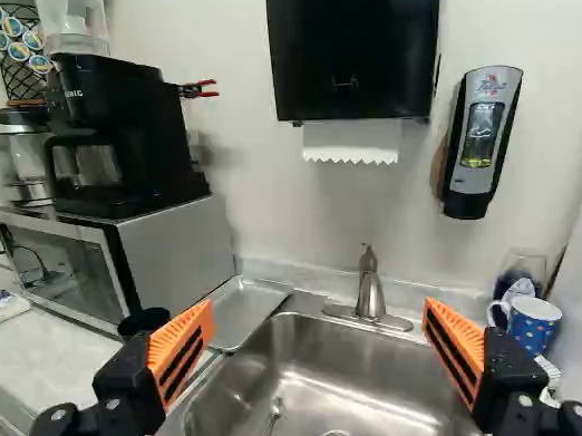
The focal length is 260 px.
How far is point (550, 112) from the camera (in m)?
0.511
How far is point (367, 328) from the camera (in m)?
0.704
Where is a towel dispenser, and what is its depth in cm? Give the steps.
Position in the image: (352, 45)
Endpoints: (270, 46), (436, 46)
Apparent size = 436 - 270 = 166 px
Actual size ≈ 28.6 cm
Distance = focal length · actual size / apparent size = 260 · 28.6 / 166 = 44.8 cm
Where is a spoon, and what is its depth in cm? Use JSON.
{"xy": [270, 429], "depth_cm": 66.7}
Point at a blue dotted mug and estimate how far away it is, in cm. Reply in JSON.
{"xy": [535, 326], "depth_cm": 52.6}
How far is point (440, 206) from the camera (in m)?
0.674
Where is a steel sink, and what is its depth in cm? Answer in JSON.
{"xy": [322, 396], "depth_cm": 73.5}
